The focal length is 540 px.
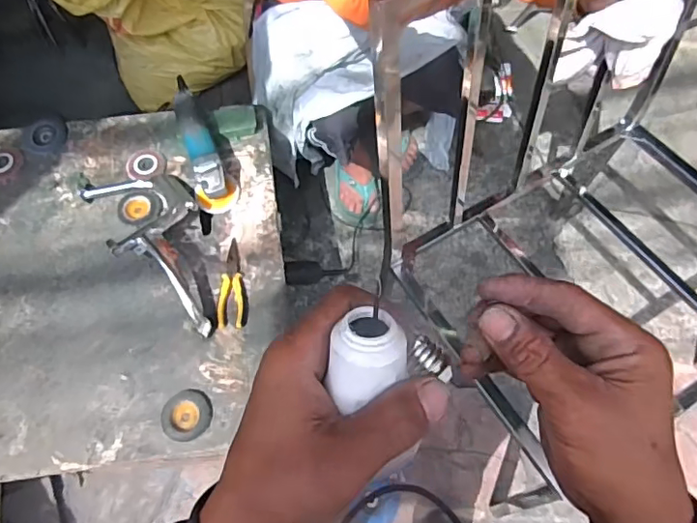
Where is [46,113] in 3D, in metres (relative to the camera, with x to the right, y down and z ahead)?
(-1.007, -0.493, 1.689)

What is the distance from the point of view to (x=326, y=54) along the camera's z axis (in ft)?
3.54

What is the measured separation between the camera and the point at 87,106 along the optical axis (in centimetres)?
174.6

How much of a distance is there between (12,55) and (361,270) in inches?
49.49

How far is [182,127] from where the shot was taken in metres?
1.11

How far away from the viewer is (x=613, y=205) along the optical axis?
1554 millimetres

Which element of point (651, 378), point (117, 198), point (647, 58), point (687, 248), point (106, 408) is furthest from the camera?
point (687, 248)

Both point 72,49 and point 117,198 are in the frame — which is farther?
point 72,49

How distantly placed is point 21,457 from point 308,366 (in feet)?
2.93

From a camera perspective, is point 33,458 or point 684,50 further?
point 684,50

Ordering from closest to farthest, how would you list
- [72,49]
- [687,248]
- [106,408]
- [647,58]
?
[647,58], [106,408], [687,248], [72,49]

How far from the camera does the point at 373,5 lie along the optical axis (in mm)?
576

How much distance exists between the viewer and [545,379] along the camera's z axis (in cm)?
27.0

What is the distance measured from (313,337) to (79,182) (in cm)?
104.4

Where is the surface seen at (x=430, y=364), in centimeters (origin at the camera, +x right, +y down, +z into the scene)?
(4.1, 5.2, 29.3)

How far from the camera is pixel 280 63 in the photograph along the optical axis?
43.72 inches

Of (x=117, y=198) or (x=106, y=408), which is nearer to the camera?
(x=106, y=408)

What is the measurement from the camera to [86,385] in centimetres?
96.2

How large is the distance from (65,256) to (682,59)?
71.22 inches

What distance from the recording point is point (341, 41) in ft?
3.49

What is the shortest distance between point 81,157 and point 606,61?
3.433 ft

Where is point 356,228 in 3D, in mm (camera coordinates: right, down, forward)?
(15, -97, 1505)

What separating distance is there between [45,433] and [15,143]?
2.055 feet
